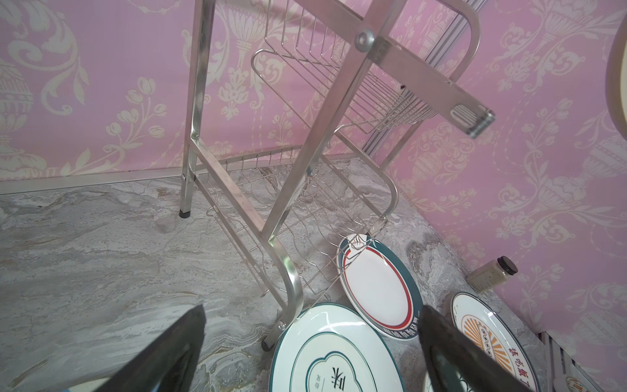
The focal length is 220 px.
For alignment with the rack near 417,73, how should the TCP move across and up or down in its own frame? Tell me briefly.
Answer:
Move 58 mm to the right and 88 mm up.
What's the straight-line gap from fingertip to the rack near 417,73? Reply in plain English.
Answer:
Straight-line range from the fingertips to the rack near 417,73: 126 mm.
